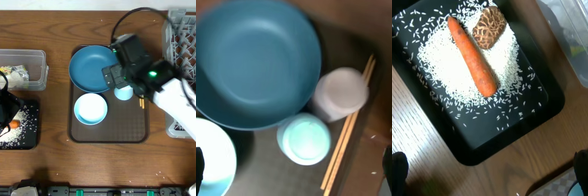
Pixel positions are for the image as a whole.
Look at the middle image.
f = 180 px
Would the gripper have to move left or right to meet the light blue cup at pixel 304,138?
right
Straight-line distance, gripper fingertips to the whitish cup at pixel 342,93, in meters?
0.144 meters
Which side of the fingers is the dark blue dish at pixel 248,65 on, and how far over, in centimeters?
left by 7.7 centimeters
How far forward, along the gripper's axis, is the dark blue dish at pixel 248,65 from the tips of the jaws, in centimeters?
22.4 centimeters
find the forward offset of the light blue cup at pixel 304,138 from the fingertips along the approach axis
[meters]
0.098 meters
